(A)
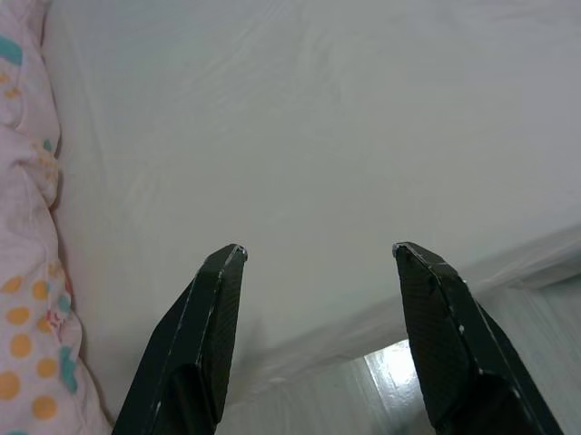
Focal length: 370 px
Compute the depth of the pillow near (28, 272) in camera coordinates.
28.4 centimeters from the camera.
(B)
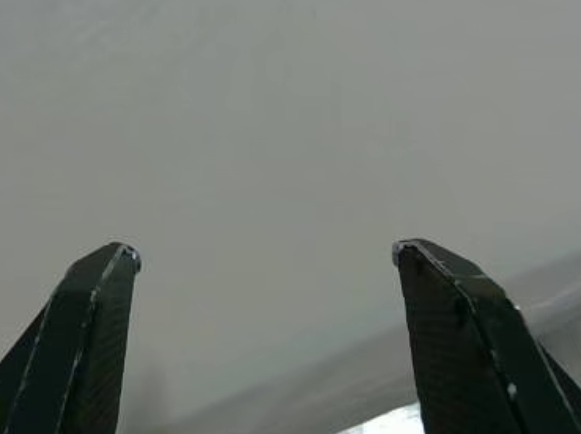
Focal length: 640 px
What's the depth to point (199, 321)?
Estimated at 30.4 centimeters.
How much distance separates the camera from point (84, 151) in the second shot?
Close to 33.6 centimeters.
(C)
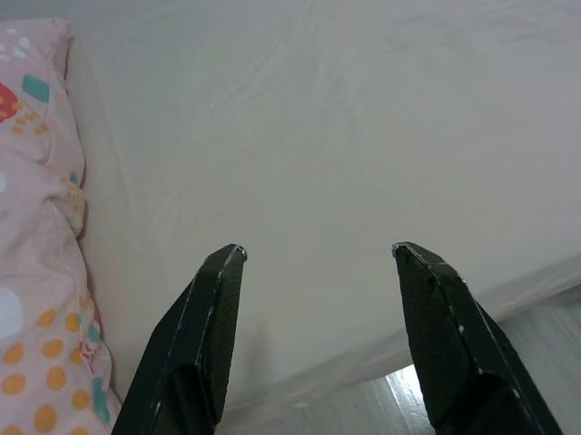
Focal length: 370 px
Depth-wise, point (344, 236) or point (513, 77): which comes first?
That's point (344, 236).
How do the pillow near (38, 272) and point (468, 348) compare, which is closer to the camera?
The closer one is point (468, 348).
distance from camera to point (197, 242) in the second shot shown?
It's about 31.4 centimeters away.
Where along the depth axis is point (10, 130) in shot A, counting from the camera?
I'd estimate 34.5 centimeters.
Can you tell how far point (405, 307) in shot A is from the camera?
Somewhere near 10.6 centimeters.
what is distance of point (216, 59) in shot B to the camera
About 35.7 centimeters.
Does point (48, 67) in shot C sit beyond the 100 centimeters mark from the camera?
no
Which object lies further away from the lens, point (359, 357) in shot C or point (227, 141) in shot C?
I think point (227, 141) in shot C.
